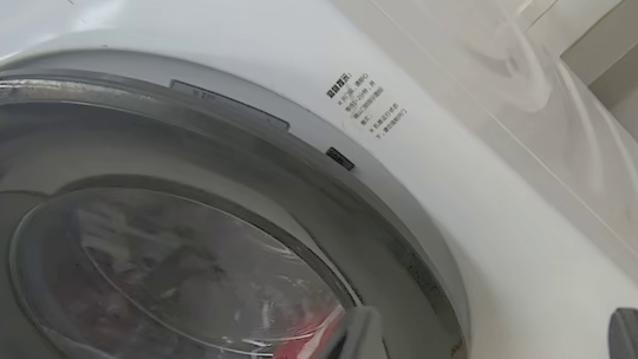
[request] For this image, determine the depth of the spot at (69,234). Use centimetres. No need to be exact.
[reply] 54 cm
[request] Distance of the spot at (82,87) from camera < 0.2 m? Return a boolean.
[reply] false
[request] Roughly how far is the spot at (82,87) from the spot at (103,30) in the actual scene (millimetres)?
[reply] 50 mm
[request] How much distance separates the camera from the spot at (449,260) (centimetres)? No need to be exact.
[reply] 41 cm
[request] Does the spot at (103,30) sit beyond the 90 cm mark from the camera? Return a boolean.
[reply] false
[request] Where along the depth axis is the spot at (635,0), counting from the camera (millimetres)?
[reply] 1004 mm
